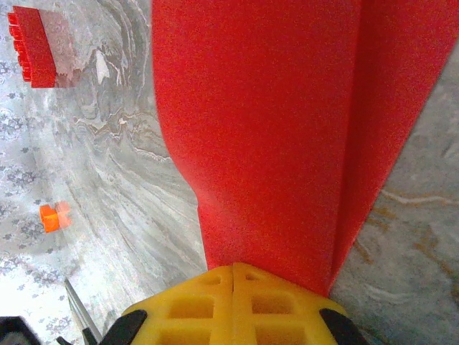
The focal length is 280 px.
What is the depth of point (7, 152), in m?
0.58
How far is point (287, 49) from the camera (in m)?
0.06
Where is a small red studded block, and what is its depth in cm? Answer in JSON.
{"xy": [36, 60], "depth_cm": 24.5}
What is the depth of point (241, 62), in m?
0.07
